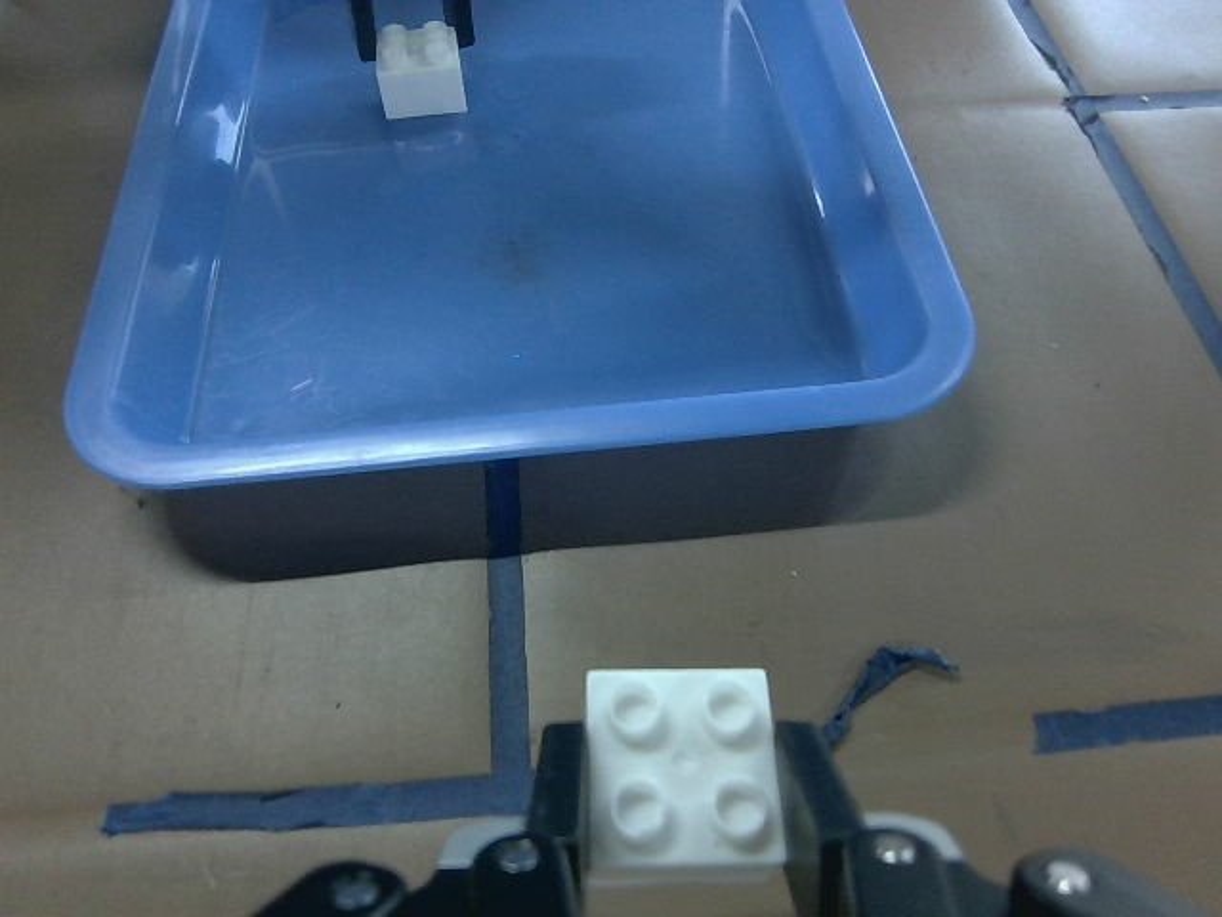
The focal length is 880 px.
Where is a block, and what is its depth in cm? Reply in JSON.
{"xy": [680, 778], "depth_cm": 14.2}
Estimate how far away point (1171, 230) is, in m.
0.323
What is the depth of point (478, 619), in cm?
24.5
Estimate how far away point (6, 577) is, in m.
0.253
